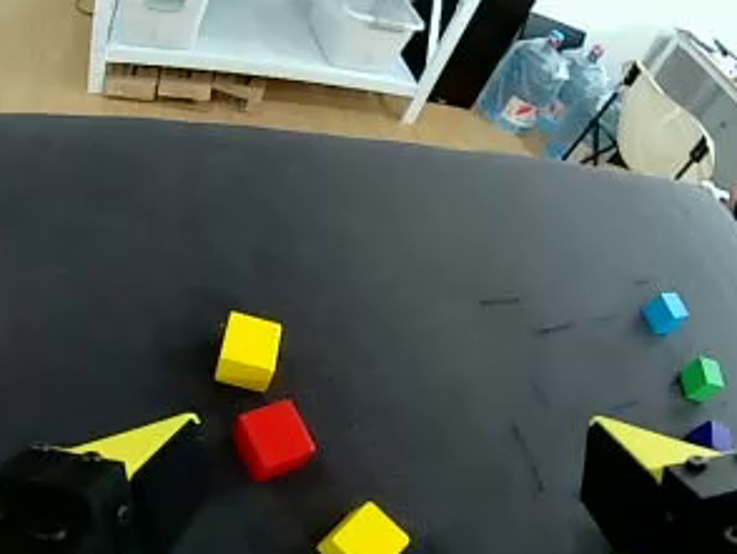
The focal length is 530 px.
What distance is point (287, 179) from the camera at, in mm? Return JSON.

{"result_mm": 407}

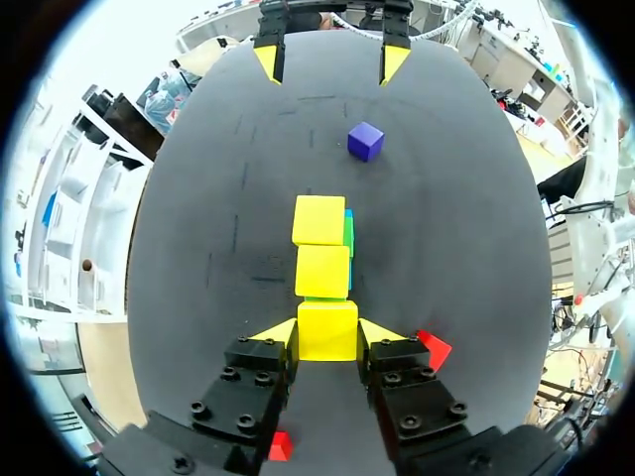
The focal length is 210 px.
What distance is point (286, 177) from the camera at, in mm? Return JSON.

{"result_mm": 235}

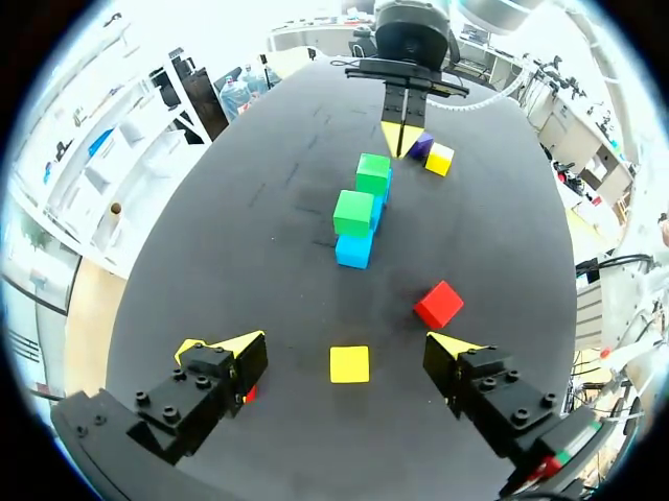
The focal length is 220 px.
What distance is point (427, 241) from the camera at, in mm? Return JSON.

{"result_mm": 231}

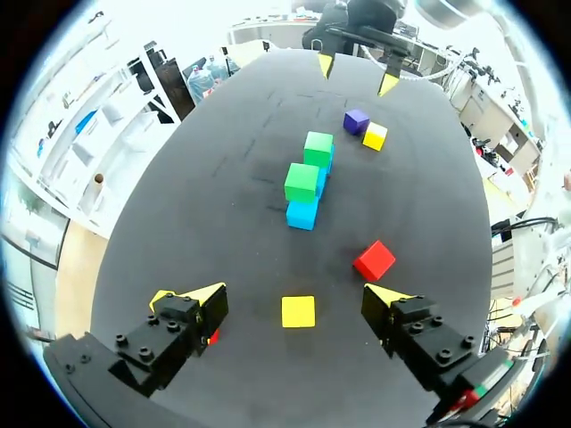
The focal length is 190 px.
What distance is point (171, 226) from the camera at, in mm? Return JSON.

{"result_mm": 234}

